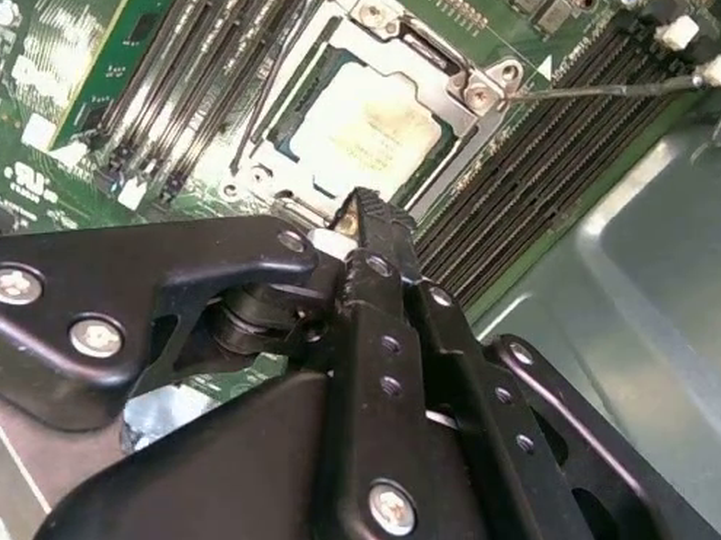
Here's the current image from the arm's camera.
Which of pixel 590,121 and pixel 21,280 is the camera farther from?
I think pixel 590,121.
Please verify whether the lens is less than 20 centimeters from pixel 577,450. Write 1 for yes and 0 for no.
1
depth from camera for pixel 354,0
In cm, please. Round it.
Close to 19 centimeters.
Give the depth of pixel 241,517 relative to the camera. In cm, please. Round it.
6 centimeters, roughly.
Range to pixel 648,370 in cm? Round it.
About 17 centimeters from the camera.
